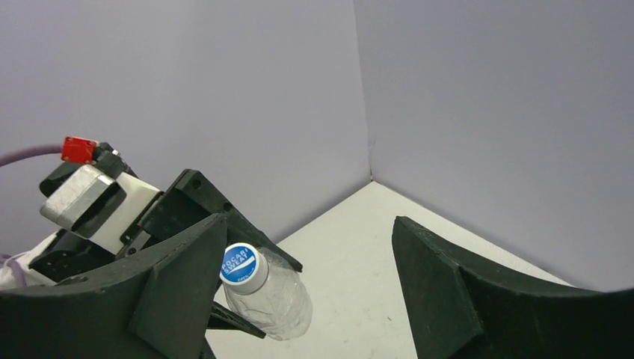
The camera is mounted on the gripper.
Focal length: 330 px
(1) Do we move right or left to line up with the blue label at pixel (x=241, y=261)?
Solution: Hmm, left.
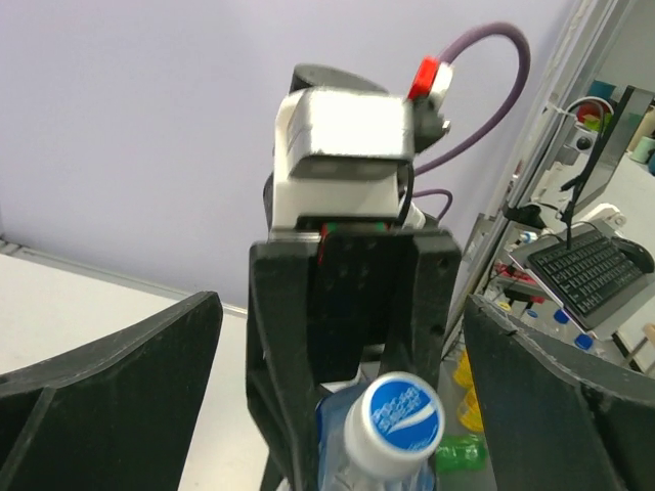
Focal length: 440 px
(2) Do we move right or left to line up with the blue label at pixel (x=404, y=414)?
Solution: Hmm, right.
